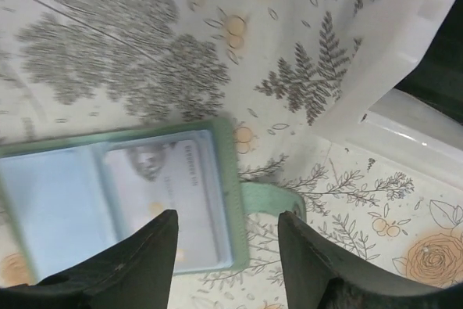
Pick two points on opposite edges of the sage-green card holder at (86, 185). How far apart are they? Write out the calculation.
Physical size ~ 18.3 cm
Edge pixels: (12, 221), (277, 187)
Size in pixels = sqrt((277 - 12)**2 + (221 - 187)**2) = 267 px
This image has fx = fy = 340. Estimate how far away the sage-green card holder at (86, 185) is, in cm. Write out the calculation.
Depth = focal length * physical size / size in pixels = 340 * 18.3 / 267 = 23.3 cm
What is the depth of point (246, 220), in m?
0.222
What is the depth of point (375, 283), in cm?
7.0
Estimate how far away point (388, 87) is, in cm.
12.2
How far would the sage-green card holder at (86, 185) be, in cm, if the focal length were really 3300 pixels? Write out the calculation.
Depth = focal length * physical size / size in pixels = 3300 * 18.3 / 267 = 226.2 cm
